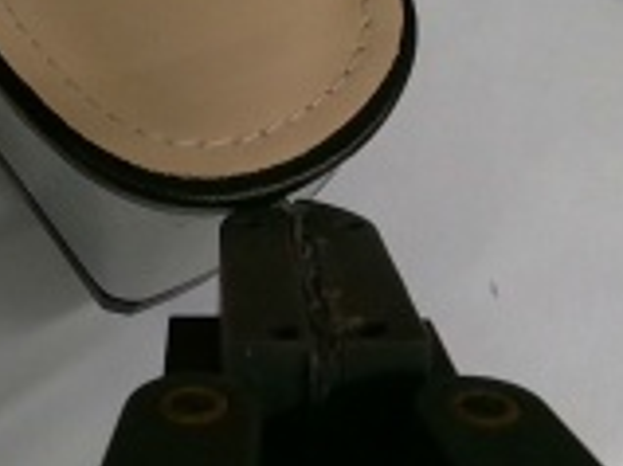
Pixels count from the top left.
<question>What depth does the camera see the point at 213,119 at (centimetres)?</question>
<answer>10.0</answer>
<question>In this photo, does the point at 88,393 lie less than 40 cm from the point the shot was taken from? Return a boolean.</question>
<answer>True</answer>
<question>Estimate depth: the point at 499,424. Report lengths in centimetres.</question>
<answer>7.4</answer>
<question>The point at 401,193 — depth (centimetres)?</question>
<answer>18.4</answer>
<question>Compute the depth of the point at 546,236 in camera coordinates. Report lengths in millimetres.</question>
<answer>193</answer>
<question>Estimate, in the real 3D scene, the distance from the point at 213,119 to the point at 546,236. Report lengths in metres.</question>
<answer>0.113</answer>
